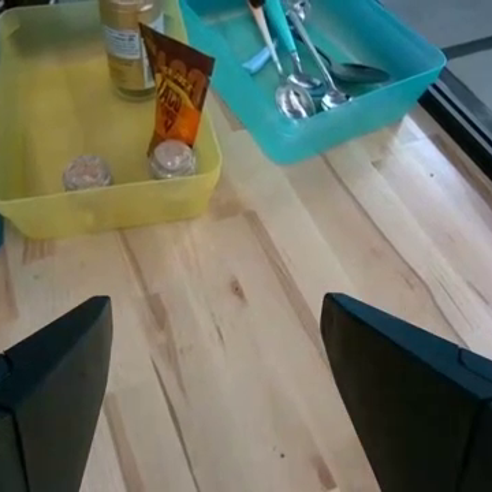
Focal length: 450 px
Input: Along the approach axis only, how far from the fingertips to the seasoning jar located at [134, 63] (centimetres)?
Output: 37.3 centimetres.
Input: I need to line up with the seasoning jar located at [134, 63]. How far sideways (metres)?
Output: 0.061 metres left.
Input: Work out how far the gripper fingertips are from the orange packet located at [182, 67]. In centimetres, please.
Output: 28.5 centimetres.
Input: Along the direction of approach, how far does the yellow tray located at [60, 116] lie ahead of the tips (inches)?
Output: 15.4 inches.
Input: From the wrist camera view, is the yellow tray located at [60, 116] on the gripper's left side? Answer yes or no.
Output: Yes.
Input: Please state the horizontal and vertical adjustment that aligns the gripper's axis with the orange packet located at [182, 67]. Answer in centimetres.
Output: 1.3 centimetres left, then 6.1 centimetres up.
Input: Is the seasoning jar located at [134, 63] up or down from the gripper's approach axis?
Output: Up.
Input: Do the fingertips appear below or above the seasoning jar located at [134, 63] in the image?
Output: Below.
